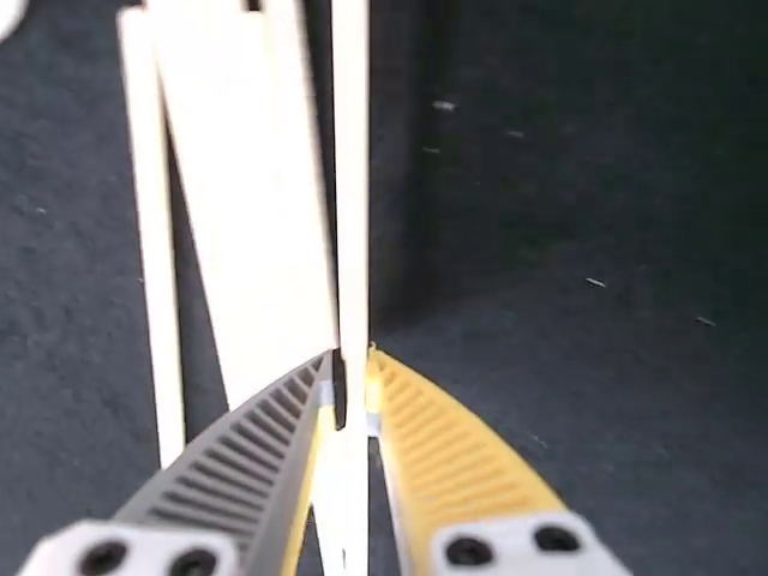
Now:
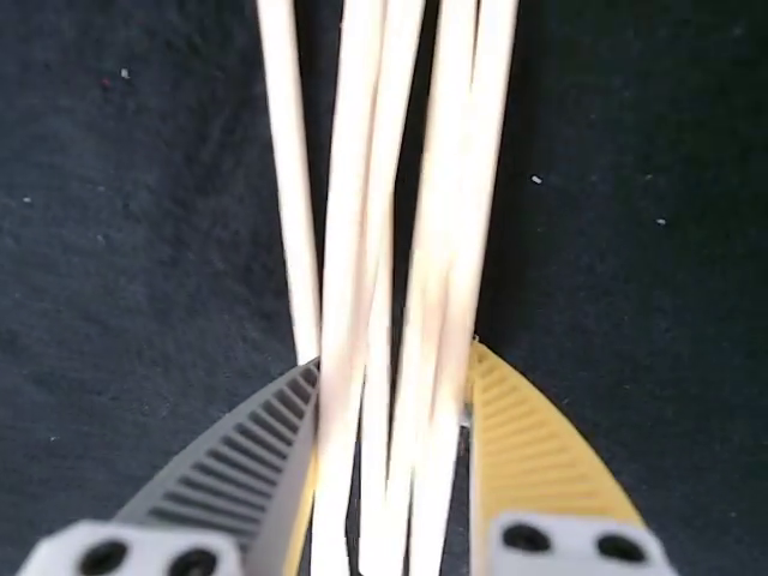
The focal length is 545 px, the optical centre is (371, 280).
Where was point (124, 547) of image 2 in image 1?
on the gripper
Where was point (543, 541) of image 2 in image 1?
on the gripper
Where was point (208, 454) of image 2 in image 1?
on the gripper
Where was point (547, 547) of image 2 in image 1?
on the gripper
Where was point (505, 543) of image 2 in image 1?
on the gripper
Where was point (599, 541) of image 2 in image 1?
on the gripper
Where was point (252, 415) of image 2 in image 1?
on the gripper
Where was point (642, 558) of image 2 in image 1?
on the gripper
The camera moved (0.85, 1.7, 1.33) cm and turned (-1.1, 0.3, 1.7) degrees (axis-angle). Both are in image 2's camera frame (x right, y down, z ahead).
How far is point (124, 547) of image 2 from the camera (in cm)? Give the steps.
Same point in image 1: it moves with the camera, so can't triangulate
Depth by eye ~ 7.0 cm
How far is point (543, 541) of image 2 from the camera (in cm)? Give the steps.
Same point in image 1: it moves with the camera, so can't triangulate
Depth by eye ~ 7.3 cm
